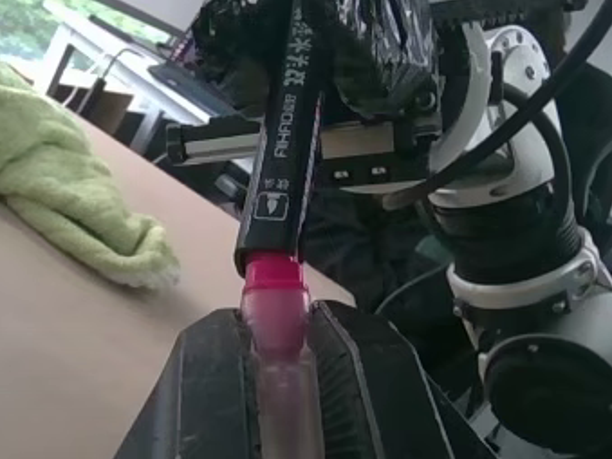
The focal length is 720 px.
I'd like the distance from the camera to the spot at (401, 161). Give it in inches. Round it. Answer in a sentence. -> The depth is 7 inches.
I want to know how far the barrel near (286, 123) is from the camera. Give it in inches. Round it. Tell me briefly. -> 4 inches.
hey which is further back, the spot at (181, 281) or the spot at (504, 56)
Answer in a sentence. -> The spot at (181, 281) sits farther back.
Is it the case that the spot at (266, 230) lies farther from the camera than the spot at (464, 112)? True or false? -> False
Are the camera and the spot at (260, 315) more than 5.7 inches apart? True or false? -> False
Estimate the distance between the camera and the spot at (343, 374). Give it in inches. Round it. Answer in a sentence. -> The depth is 3 inches.
